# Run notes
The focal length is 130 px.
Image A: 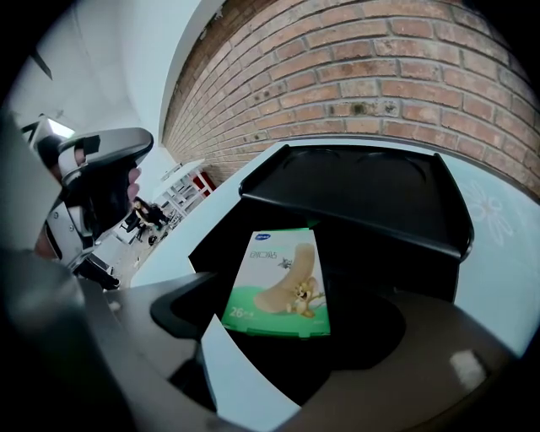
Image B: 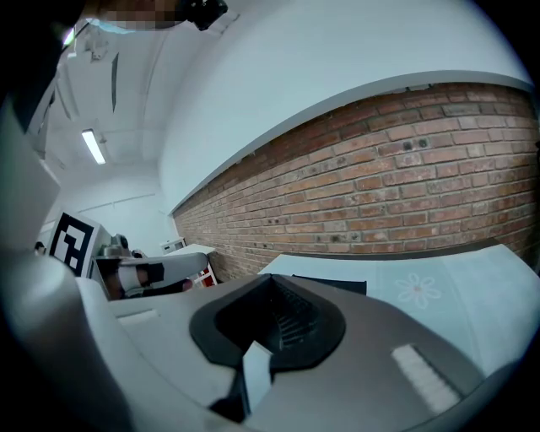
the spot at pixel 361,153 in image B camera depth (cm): 42.7
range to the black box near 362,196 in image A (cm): 9.7
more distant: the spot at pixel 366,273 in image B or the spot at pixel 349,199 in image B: spot at pixel 349,199 in image B
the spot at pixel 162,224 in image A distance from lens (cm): 212.4
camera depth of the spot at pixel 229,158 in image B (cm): 72.6
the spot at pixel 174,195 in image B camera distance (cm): 183.2
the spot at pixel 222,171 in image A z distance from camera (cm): 121.3
